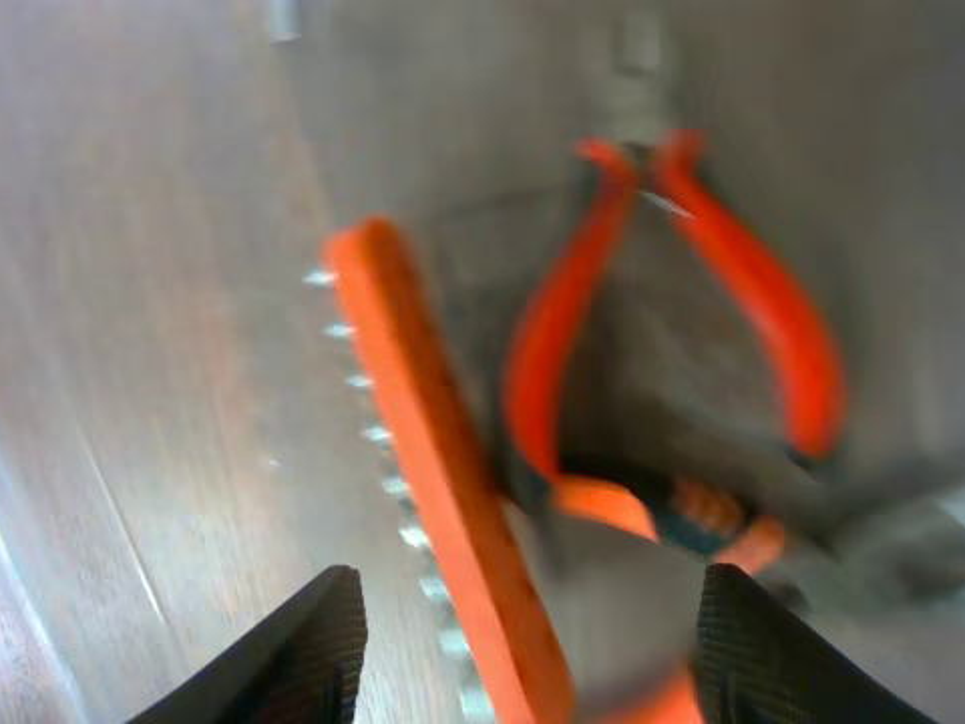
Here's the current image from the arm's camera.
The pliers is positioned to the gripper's right.
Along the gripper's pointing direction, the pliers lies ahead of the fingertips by 2.1 inches.
